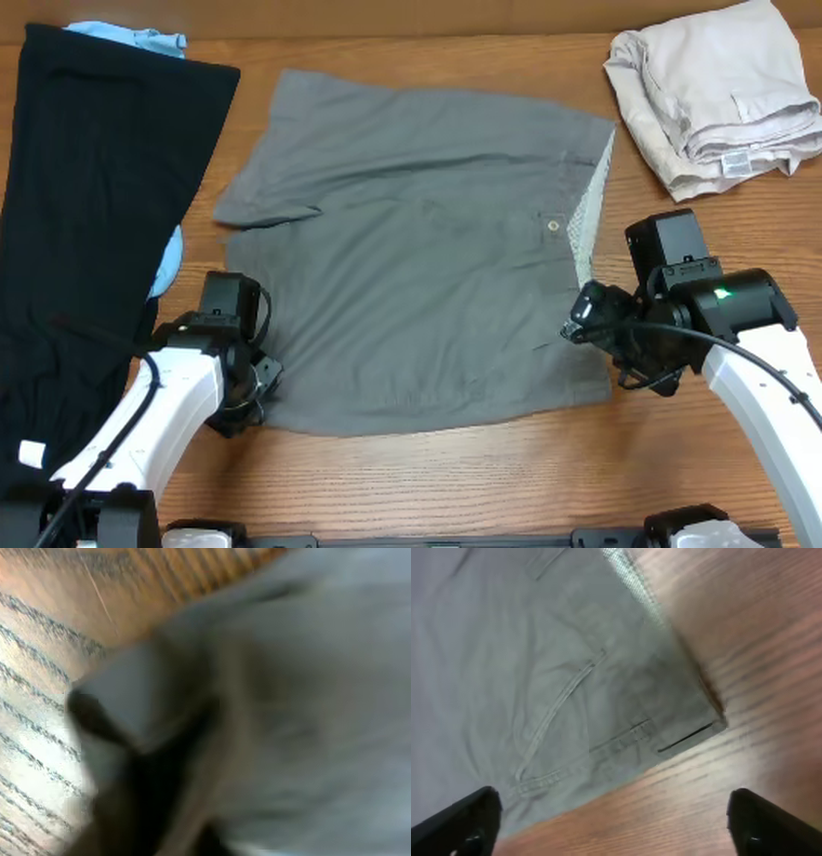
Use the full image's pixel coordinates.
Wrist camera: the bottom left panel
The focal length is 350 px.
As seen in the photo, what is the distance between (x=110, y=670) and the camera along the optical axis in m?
0.09

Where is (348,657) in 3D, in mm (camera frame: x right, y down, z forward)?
(34, -11, 91)

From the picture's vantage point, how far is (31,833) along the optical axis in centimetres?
10.0

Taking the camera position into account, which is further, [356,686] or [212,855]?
[356,686]

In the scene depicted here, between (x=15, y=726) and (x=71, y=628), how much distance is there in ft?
0.10

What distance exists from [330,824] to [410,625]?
5.8 cm

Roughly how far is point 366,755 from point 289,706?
0.03 m

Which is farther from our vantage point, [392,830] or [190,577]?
[392,830]

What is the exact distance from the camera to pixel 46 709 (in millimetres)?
86

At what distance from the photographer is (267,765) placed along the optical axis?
98 millimetres

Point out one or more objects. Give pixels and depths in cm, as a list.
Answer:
- grey shorts [324,666]: 9.1 cm

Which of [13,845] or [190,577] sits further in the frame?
[13,845]

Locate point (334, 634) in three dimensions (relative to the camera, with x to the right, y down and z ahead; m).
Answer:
(0.030, -0.016, 0.088)

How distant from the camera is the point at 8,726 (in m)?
0.09

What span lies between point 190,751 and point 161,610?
3.8 centimetres

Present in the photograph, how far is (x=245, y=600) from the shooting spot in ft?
0.27

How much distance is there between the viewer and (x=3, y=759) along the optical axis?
0.09 meters

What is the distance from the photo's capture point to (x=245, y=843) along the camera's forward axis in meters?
0.11
